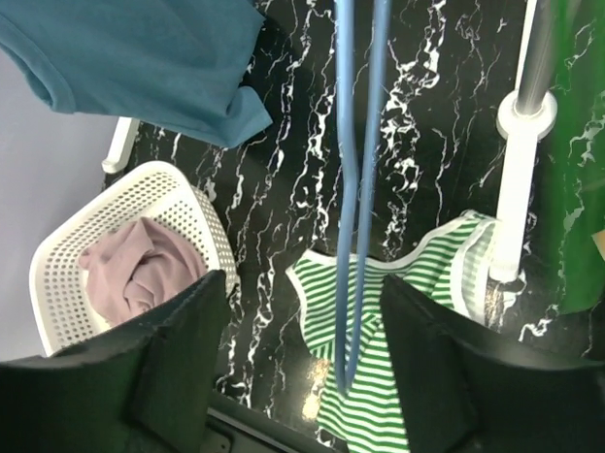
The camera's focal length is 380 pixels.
<question>Does the camera see the spot at pixel column 569, row 109 from a shorter distance than the spot at pixel column 157, row 205?</question>
<answer>Yes.</answer>
<question>What depth would a depth sensor at the camera report for the spot at pixel column 402, row 218? Round it.</question>
<answer>0.48 meters.</answer>
<question>For the log: distance between the spot at pixel column 569, row 109 and the spot at pixel column 12, row 158? Round it.</question>
<answer>0.76 meters.</answer>
<question>In this image, which is closer: the spot at pixel column 530, row 227 or the spot at pixel column 12, row 158?</question>
<answer>The spot at pixel column 530, row 227.</answer>
<question>The spot at pixel column 6, row 97 vs the spot at pixel column 368, row 341: is the first one farther from the camera?</question>
<answer>Yes.</answer>
<question>what's the real distance the spot at pixel column 157, row 205 to the spot at pixel column 402, row 218
Round it.</question>
<answer>0.39 meters.</answer>
<question>Straight-line distance, the spot at pixel column 368, row 341 to the spot at pixel column 530, row 227? Round it.</question>
<answer>0.22 meters.</answer>
